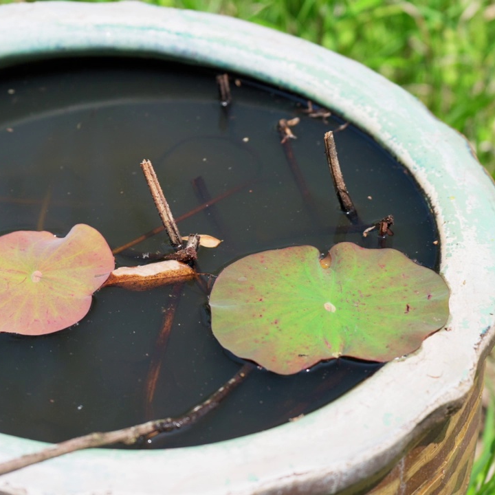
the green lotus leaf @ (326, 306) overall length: 16.8 centimeters
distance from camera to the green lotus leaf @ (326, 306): 87.2 centimeters
